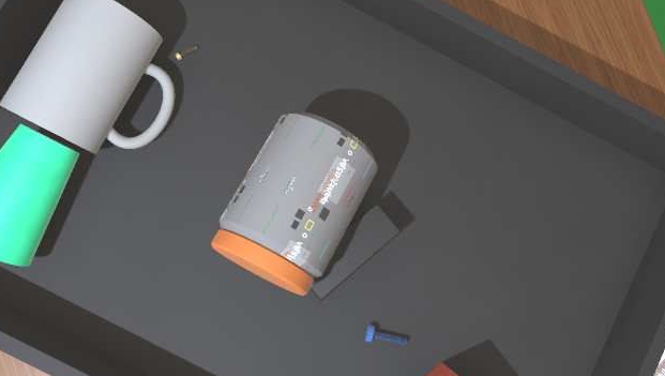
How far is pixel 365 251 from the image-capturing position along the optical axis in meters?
0.52

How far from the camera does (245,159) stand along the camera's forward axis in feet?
1.85

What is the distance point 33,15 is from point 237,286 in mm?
286

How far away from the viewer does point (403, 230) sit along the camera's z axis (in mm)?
559

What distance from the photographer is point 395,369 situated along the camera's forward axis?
21.44 inches

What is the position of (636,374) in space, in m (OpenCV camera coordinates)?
(0.244, 0.149, 0.480)

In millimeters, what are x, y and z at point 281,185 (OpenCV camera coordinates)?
(-37, -1, 451)

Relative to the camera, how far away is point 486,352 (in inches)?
21.58

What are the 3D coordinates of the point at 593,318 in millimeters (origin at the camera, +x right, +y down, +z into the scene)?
(240, 120, 554)

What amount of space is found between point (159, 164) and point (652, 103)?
0.47 meters

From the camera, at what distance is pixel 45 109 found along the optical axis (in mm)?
484

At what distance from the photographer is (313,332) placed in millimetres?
547

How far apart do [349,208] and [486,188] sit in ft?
0.53

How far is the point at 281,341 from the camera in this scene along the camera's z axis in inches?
21.46

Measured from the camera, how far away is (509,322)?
55.2 centimetres
